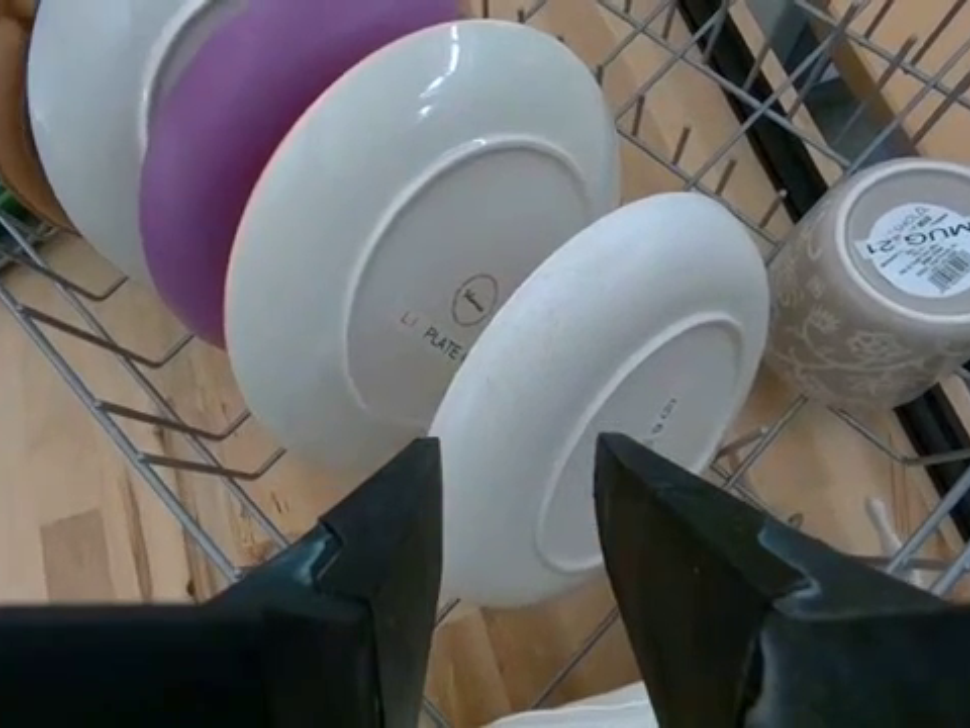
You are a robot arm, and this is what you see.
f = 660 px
Q1. To hide the part of the purple plate at 273,57, which half of the photo should you cover, the right or left?
A1. Left

Q2. After turning this image 90 degrees to the left, is the purple plate at 273,57 in the bottom or top half?
A2. Bottom

